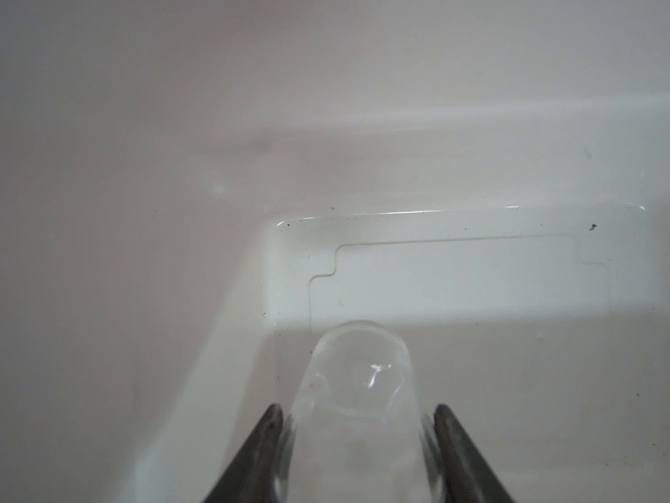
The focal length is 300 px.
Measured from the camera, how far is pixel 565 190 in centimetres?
19.8

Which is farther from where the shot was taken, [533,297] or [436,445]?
[533,297]

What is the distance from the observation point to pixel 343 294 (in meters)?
0.216

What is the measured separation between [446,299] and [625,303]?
125 millimetres

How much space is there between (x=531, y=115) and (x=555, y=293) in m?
0.119

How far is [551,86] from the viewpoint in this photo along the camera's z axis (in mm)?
200

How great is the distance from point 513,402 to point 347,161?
0.200m

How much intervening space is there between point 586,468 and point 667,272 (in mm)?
140

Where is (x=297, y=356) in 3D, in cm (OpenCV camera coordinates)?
(-2.7, 7.1, 21.9)

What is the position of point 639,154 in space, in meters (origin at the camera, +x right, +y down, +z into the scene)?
(0.214, -0.063, 0.193)

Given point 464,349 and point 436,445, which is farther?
point 464,349

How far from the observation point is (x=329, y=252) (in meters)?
0.217

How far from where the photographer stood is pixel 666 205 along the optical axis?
0.621 feet

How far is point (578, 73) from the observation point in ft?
0.650

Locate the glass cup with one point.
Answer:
[357, 378]

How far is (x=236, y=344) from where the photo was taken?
22.5 cm

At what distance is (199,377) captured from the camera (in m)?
0.228

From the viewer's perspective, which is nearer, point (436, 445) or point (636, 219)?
point (436, 445)
